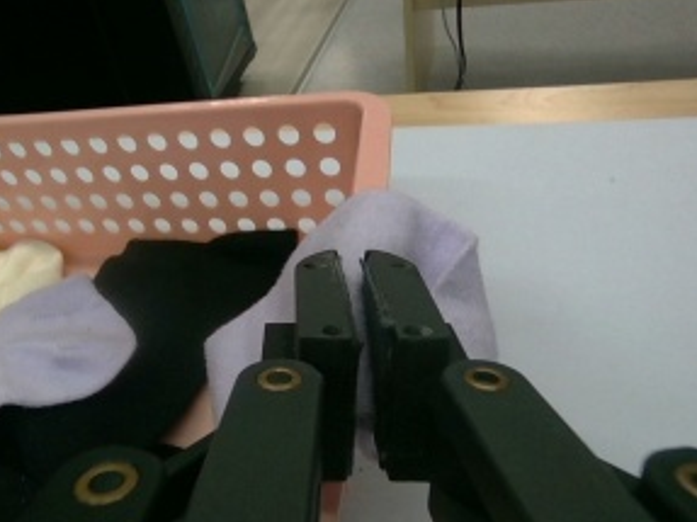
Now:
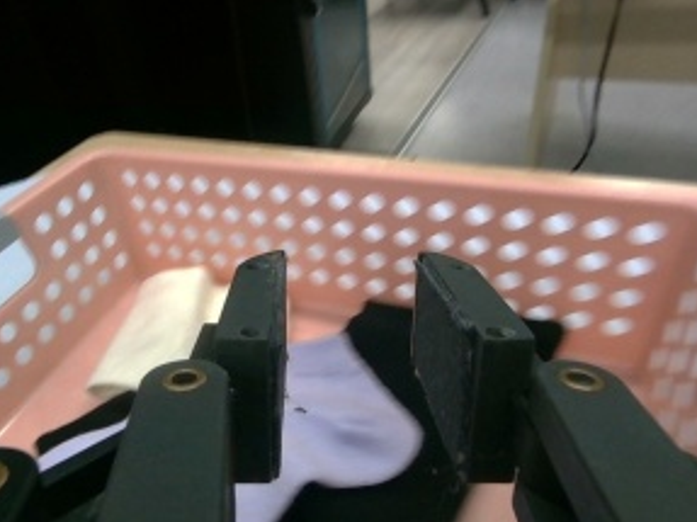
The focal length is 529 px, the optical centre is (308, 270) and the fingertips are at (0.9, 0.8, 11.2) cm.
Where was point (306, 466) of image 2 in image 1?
[5, 391]
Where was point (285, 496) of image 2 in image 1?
out of view
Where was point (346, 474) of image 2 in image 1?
[48, 393]
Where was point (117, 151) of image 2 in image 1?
out of view
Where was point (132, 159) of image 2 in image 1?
out of view
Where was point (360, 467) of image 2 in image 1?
[66, 385]
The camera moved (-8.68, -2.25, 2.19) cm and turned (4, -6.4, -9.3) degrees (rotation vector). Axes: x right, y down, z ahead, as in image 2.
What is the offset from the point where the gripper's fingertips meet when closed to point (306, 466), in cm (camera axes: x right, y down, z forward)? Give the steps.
In image 1: (5, 391)
Lens distortion: small
With the camera's turn undone = (5, 391) rotated by (-4, 6.4, 9.3) degrees = (58, 378)
Shift in x = 58 - 306 = -248 px
Pixels from centre = 58 - 308 = -250 px
Depth = (focal length · move right - pixels from centre · move ahead) / shift = (529 · (-8.68) - (-250) · 2.19) / (-248) = (-4591.72 - (-547.5)) / (-248) = -4044.22 / (-248) = 16.3 cm
Right of the camera = (x - centre x) · depth / focal length = (306 - 308) · 16.3 / 529 = -0.1 cm
Down from the camera = (y - centre y) · depth / focal length = (466 - 270) · 16.3 / 529 = 6.0 cm
From the fingertips = (right, down, depth) - fingertips = (-0.1, 6.0, 16.3) - (0.9, 0.8, 11.2) = (-1.0, 5.2, 5.1) cm
Is that point where the fingertips would close? no
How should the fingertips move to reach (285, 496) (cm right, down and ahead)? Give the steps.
In image 1: out of view, so can't triangulate
Depth by eye ≈ 15.5 cm
Right of the camera = (x - centre x) · depth / focal length = (285 - 308) · 15.5 / 529 = -0.7 cm
Down from the camera = (y - centre y) · depth / focal length = (496 - 270) · 15.5 / 529 = 6.6 cm
From the fingertips = (right, down, depth) - fingertips = (-0.7, 6.6, 15.5) - (0.9, 0.8, 11.2) = (-1.6, 5.8, 4.3) cm
Is that point where the fingertips would close? no
